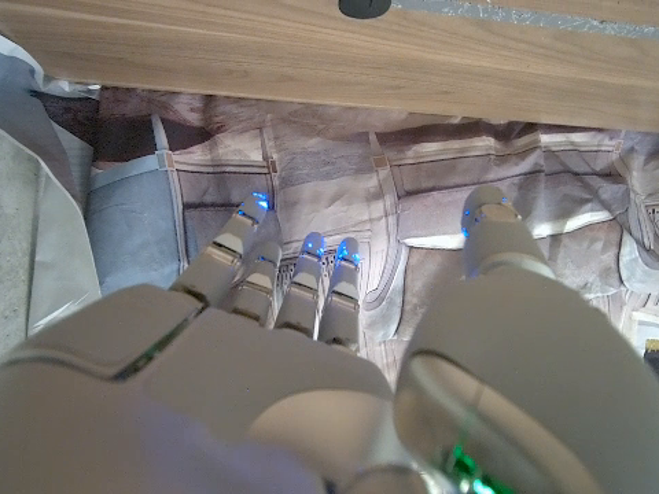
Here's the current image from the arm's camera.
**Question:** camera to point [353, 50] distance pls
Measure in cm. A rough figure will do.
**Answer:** About 38 cm

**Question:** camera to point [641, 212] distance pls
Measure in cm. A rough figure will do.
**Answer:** About 69 cm

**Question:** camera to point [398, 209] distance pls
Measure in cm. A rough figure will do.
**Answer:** About 53 cm

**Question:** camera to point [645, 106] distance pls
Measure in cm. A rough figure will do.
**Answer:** About 55 cm

